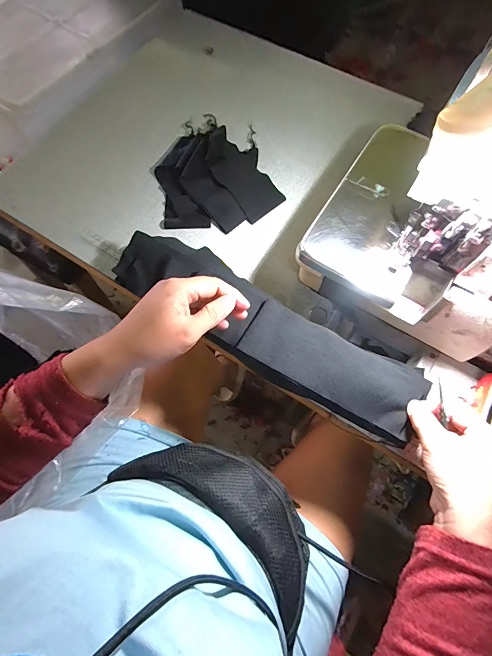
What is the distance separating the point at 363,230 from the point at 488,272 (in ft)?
0.392

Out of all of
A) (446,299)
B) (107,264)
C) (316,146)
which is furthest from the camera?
(316,146)

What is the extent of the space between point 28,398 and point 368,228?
0.357 meters

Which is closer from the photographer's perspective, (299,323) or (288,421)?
(299,323)

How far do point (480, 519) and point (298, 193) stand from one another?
0.436 m

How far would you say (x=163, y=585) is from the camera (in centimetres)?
22.1

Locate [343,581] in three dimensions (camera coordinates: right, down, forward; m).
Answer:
(0.125, 0.327, 0.437)

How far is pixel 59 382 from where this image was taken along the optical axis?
0.280 meters

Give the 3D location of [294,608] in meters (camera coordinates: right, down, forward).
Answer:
(0.049, 0.281, 0.340)

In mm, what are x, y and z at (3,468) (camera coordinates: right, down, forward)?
(-207, 120, 289)

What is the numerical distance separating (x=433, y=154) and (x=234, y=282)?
23.3 centimetres

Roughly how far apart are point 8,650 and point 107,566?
6.1cm

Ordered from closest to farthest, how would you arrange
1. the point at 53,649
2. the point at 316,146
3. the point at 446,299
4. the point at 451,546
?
the point at 53,649
the point at 451,546
the point at 446,299
the point at 316,146

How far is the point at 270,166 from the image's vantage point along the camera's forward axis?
0.520 m

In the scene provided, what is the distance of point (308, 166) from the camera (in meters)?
0.528

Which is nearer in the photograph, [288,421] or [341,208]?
[341,208]

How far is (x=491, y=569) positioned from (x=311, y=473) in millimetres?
305

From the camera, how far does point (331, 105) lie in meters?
0.558

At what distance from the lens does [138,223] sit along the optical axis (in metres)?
0.493

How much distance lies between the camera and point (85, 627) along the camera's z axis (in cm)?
18.2

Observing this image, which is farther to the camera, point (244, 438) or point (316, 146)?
point (244, 438)

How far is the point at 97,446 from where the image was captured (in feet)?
1.542

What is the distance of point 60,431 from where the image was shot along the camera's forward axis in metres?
0.296
